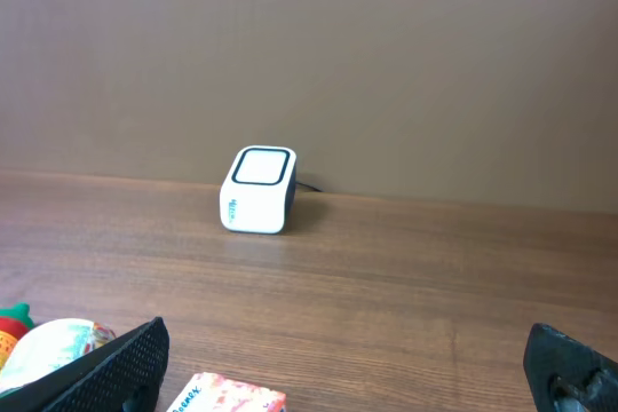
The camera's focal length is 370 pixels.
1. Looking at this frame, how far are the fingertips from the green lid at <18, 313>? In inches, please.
13.9
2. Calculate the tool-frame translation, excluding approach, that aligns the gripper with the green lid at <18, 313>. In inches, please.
10.9 to the left; 5.5 down
